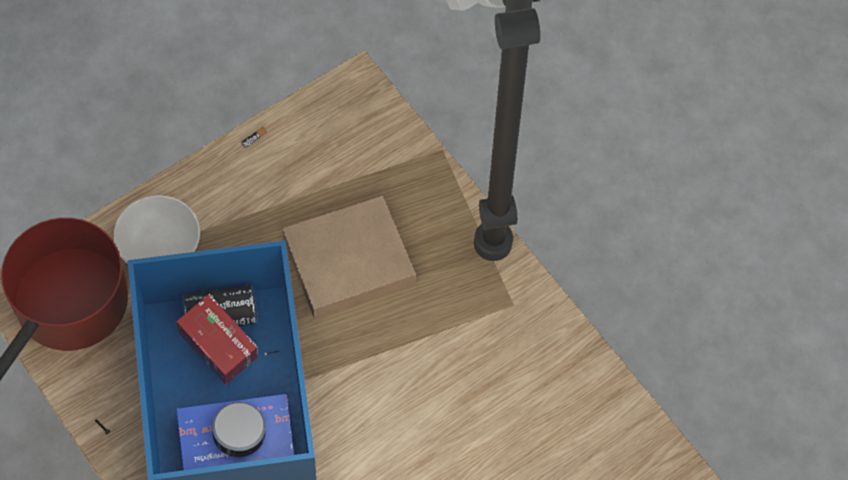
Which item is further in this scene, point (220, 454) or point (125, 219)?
point (125, 219)

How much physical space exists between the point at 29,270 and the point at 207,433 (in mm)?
467

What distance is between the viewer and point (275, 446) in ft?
9.300

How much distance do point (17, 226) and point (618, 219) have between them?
4.277 ft

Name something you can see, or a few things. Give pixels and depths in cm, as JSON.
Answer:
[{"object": "bowl", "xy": [156, 228], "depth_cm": 307.1}]

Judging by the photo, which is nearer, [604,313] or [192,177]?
[192,177]

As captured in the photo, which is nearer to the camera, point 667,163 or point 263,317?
point 263,317

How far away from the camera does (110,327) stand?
9.733 ft

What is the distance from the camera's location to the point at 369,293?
2.999 m

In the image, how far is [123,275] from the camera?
115.78 inches

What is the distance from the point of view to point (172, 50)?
3.967 meters

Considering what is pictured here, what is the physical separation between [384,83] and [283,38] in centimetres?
82.7

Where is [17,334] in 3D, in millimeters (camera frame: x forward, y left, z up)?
(2854, 665, -155)

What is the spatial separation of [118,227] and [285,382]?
0.406m

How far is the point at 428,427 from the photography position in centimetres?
293.4

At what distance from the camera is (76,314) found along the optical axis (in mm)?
2996

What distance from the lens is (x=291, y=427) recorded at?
115.00 inches

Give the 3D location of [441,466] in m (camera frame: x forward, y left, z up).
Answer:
(2.905, -0.029, -0.377)
